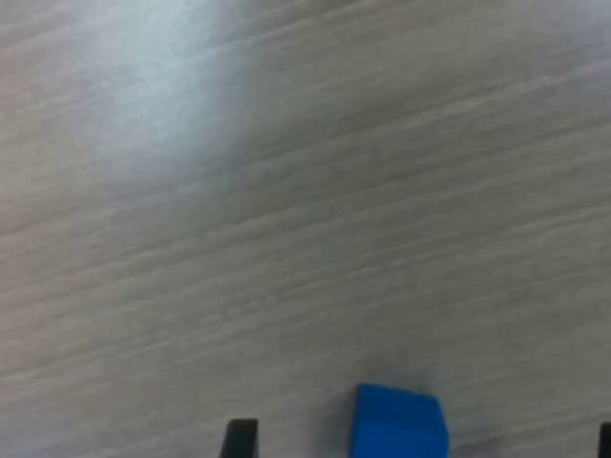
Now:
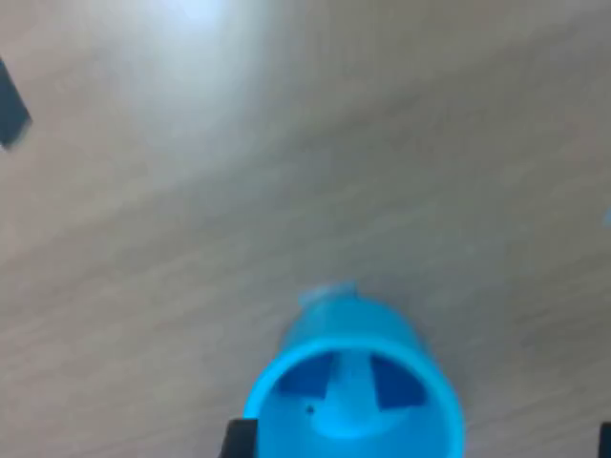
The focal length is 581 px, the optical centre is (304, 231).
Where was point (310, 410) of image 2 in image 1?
out of view
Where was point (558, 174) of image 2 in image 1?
[285, 332]
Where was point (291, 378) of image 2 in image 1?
out of view
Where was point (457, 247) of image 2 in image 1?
[133, 432]
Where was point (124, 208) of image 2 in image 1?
out of view
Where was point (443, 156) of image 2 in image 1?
[108, 287]
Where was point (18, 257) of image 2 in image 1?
out of view
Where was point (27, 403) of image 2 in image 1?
out of view
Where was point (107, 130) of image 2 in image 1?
out of view
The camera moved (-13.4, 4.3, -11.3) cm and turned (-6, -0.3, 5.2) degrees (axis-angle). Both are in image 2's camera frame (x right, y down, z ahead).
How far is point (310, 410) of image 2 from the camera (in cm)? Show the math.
Same point in image 1: out of view, so can't triangulate
Depth by eye ≈ 34.7 cm
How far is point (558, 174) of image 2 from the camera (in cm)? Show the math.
Same point in image 1: (285, 332)
Lens distortion: small
Without the rotation = (285, 332) rotated by (6, 0.3, -5.2) degrees = (295, 271)
Shift in x = 295 − 558 = -263 px
Pixels from centre = 295 − 304 = -9 px
Depth = (focal length × move right − pixels from centre × move ahead) ÷ shift = (581 × (-13.4) − (-9) × (-11.3)) ÷ (-263) = (-7785.4 − 101.7) ÷ (-263) = -7887.1 ÷ (-263) = 30.0 cm
